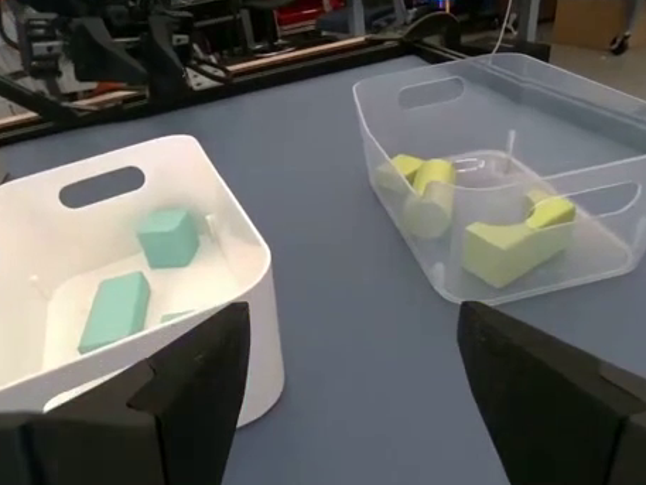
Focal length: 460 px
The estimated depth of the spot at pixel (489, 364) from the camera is 9.1 cm.
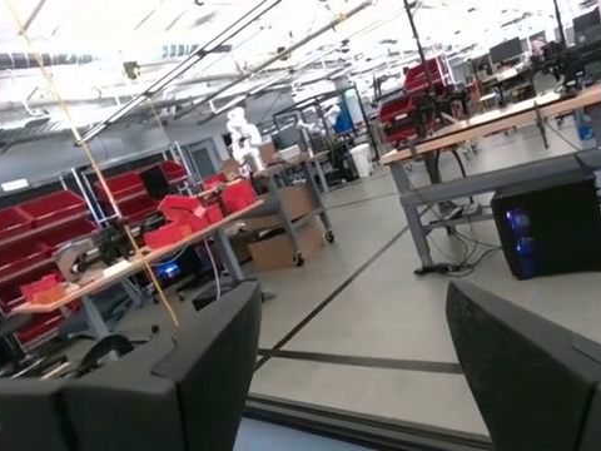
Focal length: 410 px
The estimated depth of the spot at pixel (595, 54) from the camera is 212.6 cm.
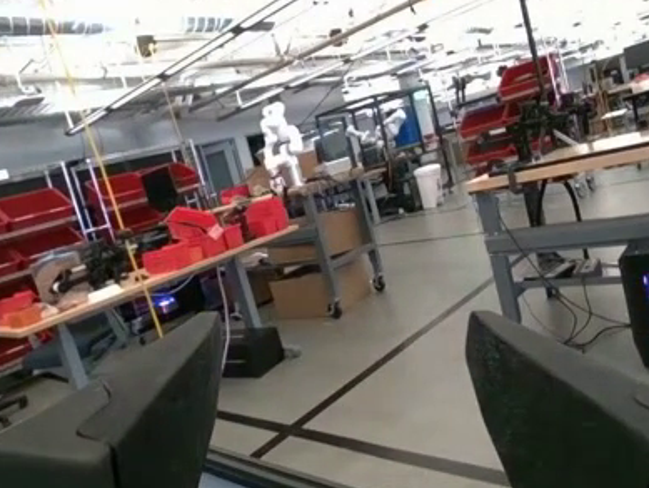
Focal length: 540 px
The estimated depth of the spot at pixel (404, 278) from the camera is 399.7 cm.
